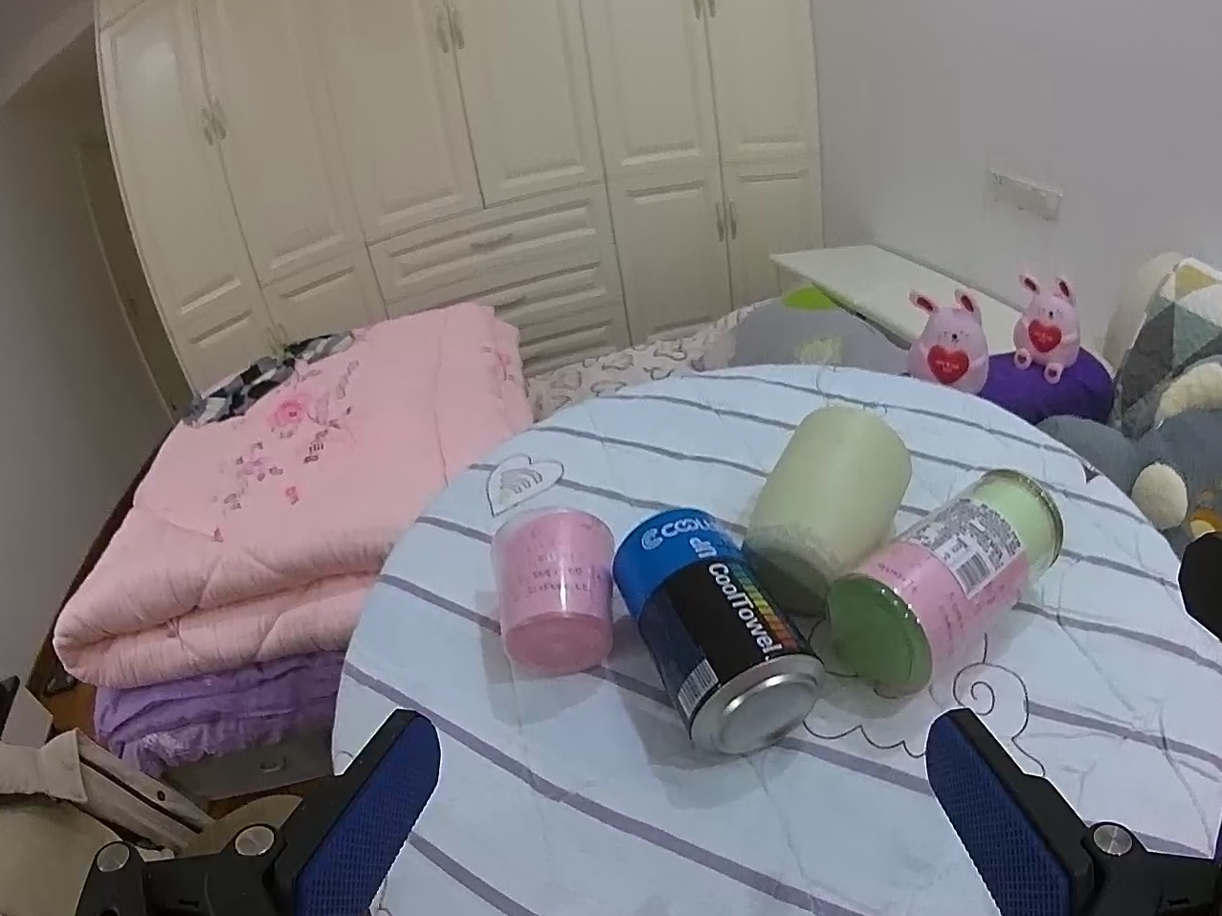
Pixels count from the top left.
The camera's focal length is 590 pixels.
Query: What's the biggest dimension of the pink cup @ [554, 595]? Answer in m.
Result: approximately 0.083 m
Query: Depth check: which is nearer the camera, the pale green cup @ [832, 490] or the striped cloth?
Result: the striped cloth
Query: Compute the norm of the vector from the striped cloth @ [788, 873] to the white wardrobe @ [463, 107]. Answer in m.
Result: approximately 1.857 m
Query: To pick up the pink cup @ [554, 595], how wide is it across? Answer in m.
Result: approximately 0.056 m
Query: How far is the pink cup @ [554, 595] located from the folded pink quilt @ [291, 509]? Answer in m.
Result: approximately 0.650 m
